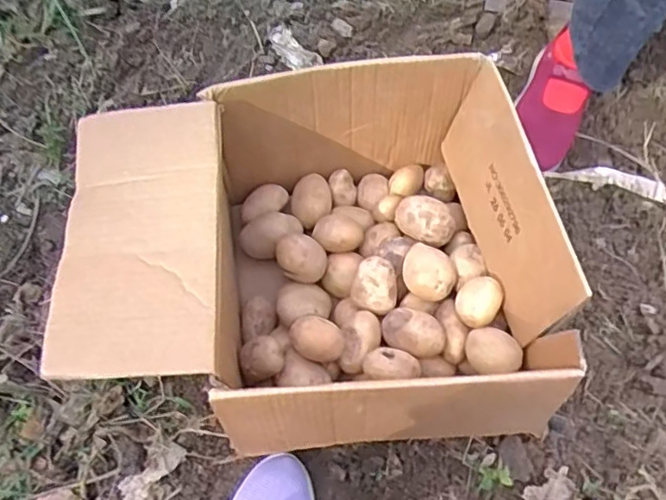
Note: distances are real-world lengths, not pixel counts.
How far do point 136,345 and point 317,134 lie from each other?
1.234ft

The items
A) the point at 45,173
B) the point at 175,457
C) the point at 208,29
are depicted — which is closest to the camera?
the point at 175,457

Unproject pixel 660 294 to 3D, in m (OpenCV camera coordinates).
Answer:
(0.424, 0.058, 0.769)

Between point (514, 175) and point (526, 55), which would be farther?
point (526, 55)

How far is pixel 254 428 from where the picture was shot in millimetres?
578

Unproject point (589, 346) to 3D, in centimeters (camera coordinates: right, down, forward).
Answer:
(32.1, 12.0, 74.4)

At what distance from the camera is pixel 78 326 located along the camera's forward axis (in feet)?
1.646

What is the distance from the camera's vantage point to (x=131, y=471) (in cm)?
70.2

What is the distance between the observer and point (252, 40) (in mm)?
1005

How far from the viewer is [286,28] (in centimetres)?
100.3

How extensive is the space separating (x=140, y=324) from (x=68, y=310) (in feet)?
0.205

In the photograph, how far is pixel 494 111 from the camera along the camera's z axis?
0.656m

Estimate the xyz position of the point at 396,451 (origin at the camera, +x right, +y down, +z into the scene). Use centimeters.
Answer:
(7.4, 23.5, 69.2)

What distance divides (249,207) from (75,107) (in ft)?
1.465

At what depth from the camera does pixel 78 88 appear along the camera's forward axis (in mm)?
1045

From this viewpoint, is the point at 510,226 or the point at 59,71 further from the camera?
the point at 59,71

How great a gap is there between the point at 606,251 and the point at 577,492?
32.1 centimetres

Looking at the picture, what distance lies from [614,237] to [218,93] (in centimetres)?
55.6

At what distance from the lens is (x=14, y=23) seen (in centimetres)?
118.6

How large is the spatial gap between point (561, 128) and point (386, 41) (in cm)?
32.6

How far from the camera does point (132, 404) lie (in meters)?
0.733

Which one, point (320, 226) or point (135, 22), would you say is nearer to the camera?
point (320, 226)

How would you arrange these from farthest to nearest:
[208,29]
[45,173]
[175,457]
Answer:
1. [208,29]
2. [45,173]
3. [175,457]
